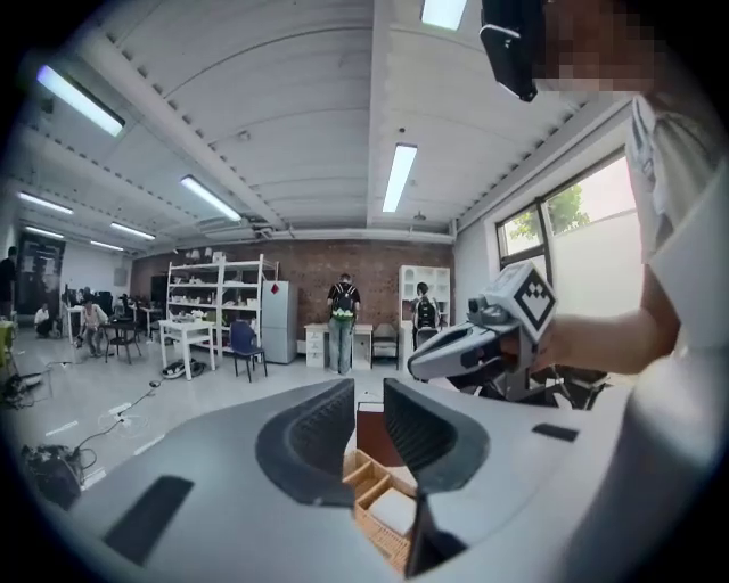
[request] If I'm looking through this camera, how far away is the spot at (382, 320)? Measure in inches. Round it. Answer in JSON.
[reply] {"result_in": 142}
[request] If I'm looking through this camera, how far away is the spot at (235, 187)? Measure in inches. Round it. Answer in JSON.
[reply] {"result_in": 75}
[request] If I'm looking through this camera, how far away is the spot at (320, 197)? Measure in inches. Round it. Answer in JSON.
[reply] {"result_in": 106}
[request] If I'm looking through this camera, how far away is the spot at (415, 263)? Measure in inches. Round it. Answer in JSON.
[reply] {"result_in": 143}
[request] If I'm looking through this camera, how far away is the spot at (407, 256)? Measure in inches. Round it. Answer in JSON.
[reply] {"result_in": 143}
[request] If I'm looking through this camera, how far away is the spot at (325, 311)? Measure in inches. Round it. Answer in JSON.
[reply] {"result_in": 139}
